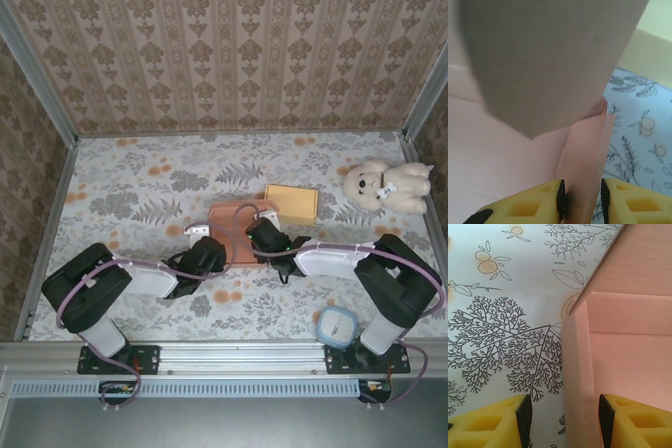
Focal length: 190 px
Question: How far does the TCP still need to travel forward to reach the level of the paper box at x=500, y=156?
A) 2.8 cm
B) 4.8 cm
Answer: A

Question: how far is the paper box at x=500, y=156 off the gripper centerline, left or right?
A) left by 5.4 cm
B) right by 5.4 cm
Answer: A

